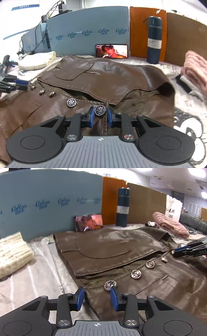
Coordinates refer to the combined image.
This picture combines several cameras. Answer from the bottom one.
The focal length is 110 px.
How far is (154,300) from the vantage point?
0.084 meters

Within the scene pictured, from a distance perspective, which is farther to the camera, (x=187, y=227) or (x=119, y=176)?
(x=119, y=176)

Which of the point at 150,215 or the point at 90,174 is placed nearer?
the point at 90,174

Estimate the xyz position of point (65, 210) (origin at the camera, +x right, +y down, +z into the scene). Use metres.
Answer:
(-0.150, -0.166, 0.418)

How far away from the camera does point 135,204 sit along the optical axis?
0.688 metres

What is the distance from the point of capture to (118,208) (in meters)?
0.600

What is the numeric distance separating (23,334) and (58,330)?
2.1 cm

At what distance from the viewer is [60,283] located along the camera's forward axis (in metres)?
0.184

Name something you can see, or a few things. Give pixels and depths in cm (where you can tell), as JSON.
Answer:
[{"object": "brown leather jacket", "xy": [128, 251], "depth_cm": 30.8}, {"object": "metal button", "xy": [110, 284]}, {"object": "pink knit", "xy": [173, 225], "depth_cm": 54.7}, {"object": "patterned cloth", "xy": [25, 286], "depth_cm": 16.7}]

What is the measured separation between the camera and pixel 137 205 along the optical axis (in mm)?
699

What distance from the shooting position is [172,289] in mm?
176

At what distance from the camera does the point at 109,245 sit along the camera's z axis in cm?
32.7

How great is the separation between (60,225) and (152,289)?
0.396 meters

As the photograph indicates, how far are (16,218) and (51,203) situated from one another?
138mm

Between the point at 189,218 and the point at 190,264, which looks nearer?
the point at 190,264

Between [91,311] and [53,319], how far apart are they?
0.178 ft

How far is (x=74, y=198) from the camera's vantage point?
1.401ft

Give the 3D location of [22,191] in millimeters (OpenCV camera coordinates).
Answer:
(-260, -206, 266)
